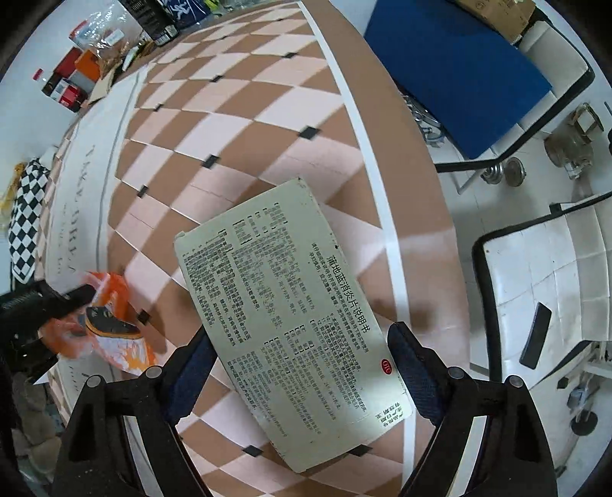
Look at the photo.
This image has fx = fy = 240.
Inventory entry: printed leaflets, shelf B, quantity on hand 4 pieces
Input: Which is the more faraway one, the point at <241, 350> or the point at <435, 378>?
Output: point at <241, 350>
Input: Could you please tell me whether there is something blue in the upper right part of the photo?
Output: Yes, there is.
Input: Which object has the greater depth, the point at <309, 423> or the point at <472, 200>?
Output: point at <472, 200>
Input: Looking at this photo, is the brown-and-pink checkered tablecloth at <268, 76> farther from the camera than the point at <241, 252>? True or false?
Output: true
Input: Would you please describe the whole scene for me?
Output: A black gripper reaches over a table with a brown and pink diamond pattern, its jaws on either side of a flat, pale item covered in printed text. An orange packet lies to the left, and assorted packages are gathered at the far end of the table. To the right are white seats with dark edges, one of them with a dark, flat object on it.
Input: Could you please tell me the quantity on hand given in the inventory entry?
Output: 4 pieces
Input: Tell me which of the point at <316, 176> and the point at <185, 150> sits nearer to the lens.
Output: point at <316, 176>
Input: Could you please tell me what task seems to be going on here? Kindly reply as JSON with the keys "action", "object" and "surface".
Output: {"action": "gripping or picking up", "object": "flat, pale rectangular item covered in printed text", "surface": "table with a brown and pink diamond pattern"}
